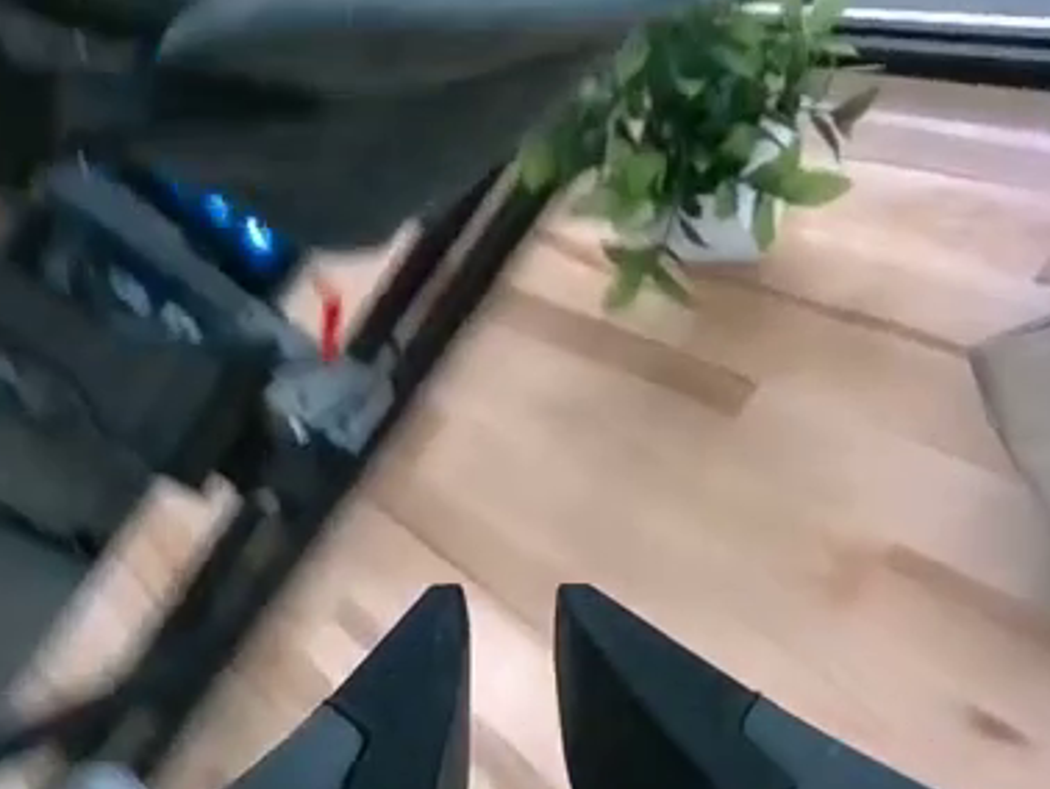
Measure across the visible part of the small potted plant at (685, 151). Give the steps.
Actual size ≈ 13.5 cm
Edges: (594, 212), (847, 45)
Size in the image = √((847 − 594)² + (212 − 45)²) = 303 px
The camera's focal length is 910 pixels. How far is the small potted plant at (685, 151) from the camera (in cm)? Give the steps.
Distance from the camera = focal length × actual size ÷ size in the image = 910 × 13.5 ÷ 303 = 40.5 cm
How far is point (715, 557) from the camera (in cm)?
42.9
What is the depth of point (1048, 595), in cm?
34.5
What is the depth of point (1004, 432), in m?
0.320
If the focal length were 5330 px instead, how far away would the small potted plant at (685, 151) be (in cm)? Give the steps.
Distance from the camera = focal length × actual size ÷ size in the image = 5330 × 13.5 ÷ 303 = 237.5 cm
